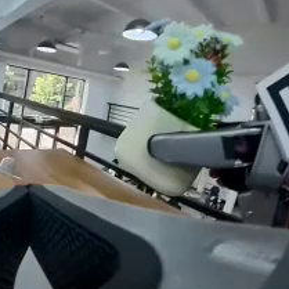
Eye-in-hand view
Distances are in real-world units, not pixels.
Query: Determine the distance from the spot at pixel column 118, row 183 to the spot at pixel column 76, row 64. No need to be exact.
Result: Approximately 6.2 m.
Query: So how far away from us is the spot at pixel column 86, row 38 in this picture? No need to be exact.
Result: Approximately 6.2 m.
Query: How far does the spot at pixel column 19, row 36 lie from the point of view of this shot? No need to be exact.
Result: Approximately 4.7 m.
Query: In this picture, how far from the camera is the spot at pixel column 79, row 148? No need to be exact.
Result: Approximately 1.4 m.
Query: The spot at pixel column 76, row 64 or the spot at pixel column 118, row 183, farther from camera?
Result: The spot at pixel column 76, row 64.
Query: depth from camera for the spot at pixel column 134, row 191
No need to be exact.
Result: Approximately 1.0 m.
